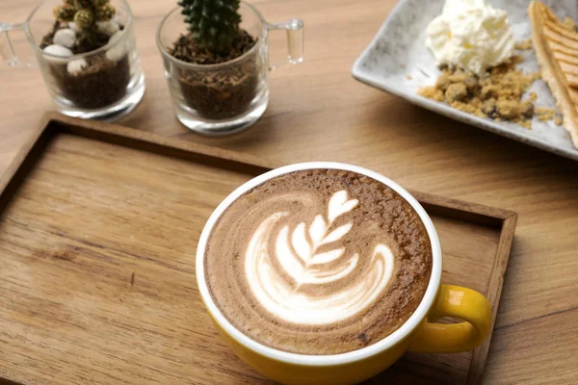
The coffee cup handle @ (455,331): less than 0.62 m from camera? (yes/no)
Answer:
Yes
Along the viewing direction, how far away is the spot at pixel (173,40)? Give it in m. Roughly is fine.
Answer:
Looking through the camera, the spot at pixel (173,40) is about 0.62 m away.
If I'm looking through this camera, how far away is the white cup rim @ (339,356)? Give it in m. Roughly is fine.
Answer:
The distance between the lens and the white cup rim @ (339,356) is 0.43 m.
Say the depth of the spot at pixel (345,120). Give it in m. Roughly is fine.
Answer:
Seen from the camera, the spot at pixel (345,120) lies at a depth of 0.63 m.
